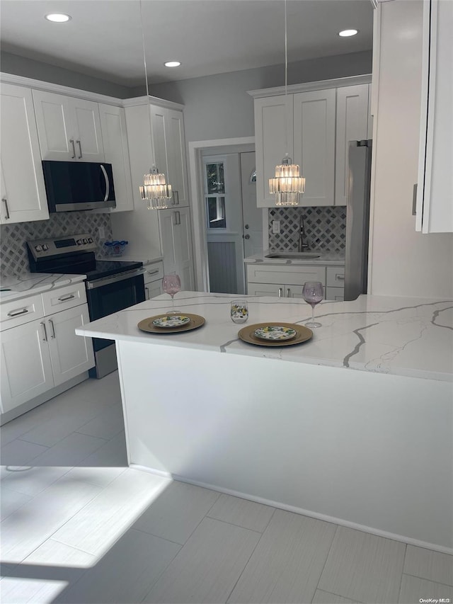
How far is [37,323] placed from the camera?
3.31 metres

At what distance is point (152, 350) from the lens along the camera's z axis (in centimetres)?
231

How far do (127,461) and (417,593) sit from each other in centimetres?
161

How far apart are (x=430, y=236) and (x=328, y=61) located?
8.58 ft

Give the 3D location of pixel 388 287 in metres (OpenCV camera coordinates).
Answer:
(0.97, -0.08, 2.68)

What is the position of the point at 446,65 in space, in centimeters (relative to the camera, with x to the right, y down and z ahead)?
(63, -68, 128)

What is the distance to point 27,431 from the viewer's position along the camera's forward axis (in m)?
3.08

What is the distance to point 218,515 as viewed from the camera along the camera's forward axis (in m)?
2.17

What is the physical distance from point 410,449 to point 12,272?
3330mm

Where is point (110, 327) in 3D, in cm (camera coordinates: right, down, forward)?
(-60, 13, 230)

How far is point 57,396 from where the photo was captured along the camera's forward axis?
363cm

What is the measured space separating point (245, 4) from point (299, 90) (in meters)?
1.29

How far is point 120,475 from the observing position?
2523mm

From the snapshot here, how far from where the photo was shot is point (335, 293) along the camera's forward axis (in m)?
4.18

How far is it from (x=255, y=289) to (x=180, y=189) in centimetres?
151

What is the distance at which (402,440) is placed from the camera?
1854 millimetres

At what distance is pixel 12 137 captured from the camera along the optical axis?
11.0 ft

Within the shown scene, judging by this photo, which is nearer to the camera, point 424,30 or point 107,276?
point 424,30

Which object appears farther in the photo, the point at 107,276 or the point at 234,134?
the point at 234,134

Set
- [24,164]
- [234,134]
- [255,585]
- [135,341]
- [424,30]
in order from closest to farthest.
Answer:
[424,30]
[255,585]
[135,341]
[24,164]
[234,134]

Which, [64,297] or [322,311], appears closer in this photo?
[322,311]

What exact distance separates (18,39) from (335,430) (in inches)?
139

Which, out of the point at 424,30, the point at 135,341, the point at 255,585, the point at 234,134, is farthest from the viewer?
the point at 234,134
